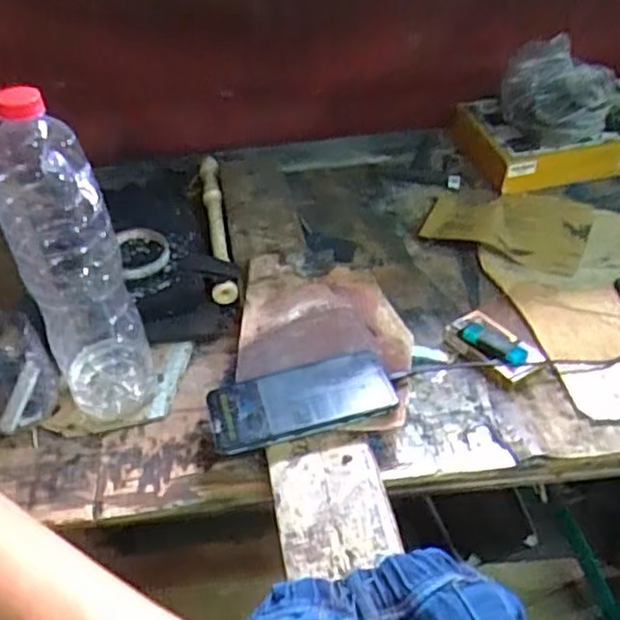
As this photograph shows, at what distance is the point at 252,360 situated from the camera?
64.6 centimetres

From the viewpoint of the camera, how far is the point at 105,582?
381 millimetres

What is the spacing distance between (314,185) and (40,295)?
506 millimetres

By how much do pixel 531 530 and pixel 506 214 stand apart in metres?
0.785

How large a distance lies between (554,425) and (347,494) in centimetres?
22.6

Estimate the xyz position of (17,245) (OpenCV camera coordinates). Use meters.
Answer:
(-0.248, -0.054, 0.543)

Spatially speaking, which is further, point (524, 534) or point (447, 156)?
point (524, 534)

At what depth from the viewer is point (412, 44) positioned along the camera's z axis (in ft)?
3.381

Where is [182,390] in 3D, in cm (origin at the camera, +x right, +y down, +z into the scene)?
(-13.3, 8.4, 67.1)

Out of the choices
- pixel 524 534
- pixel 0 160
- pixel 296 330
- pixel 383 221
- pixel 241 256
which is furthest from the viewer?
pixel 524 534

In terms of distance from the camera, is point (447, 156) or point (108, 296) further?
point (447, 156)

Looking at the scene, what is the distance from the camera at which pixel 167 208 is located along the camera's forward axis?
85.3 cm

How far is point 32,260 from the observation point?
552mm

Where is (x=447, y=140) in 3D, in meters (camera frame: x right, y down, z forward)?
(0.218, -0.270, 1.039)

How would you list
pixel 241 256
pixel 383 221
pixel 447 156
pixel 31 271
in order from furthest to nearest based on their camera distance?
pixel 447 156, pixel 383 221, pixel 241 256, pixel 31 271

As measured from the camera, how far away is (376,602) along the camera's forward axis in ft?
1.533

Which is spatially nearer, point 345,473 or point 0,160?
point 0,160

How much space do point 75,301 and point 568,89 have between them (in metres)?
0.727

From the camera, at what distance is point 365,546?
52.0 cm

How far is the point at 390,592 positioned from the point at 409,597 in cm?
1.5

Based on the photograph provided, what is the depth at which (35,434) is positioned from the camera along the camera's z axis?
0.640 meters

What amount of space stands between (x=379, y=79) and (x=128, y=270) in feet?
1.882

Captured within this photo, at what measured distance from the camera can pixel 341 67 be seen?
3.455 ft
